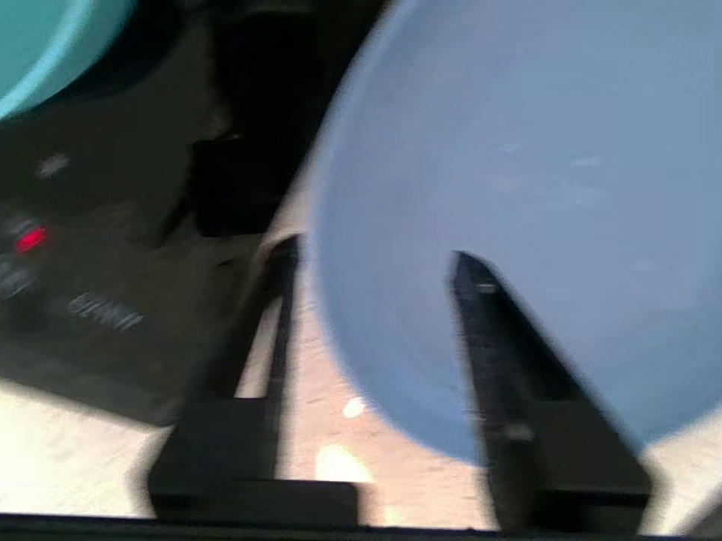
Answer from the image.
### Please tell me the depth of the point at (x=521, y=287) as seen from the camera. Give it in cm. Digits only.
19.7

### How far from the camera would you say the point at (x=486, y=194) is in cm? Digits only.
18.2

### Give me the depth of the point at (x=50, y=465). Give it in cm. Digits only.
20.9

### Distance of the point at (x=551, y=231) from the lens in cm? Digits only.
19.5

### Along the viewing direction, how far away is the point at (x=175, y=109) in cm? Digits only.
14.9

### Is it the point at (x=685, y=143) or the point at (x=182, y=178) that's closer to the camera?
point at (x=182, y=178)

